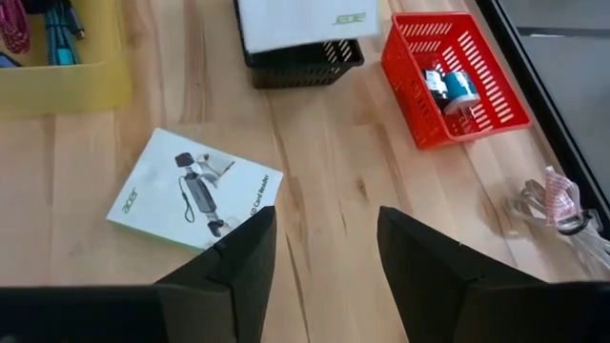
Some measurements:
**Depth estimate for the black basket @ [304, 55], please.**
13.5in

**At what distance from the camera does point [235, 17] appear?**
13.5in

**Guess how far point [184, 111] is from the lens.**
11.3in

